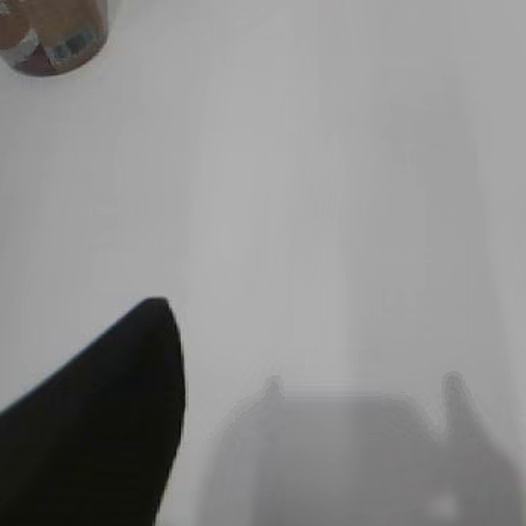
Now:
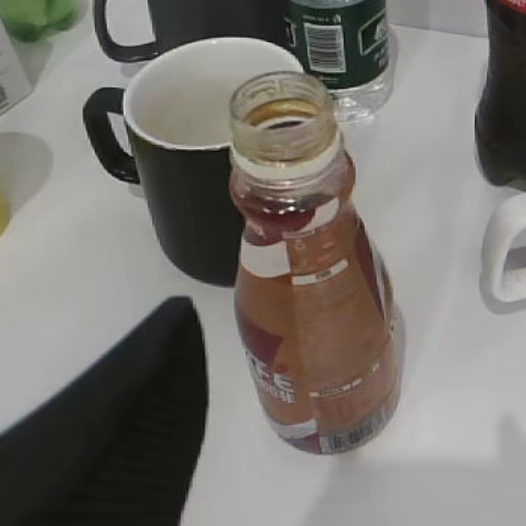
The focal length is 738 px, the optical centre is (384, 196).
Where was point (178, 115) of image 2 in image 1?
out of view
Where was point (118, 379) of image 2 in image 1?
on the gripper
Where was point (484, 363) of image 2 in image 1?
[168, 0]
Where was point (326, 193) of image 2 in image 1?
out of view
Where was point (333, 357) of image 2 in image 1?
out of view
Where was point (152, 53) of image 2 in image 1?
out of view
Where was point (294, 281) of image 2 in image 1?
out of view
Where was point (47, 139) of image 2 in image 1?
out of view
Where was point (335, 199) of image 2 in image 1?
out of view
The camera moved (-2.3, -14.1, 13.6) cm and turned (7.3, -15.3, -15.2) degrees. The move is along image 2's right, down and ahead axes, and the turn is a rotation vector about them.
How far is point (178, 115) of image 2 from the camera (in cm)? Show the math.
Match in image 1: out of view, so can't triangulate
Depth by eye ≈ 34.6 cm
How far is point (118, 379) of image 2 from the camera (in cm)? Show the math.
Match in image 1: it moves with the camera, so can't triangulate
Depth by eye ≈ 9.1 cm
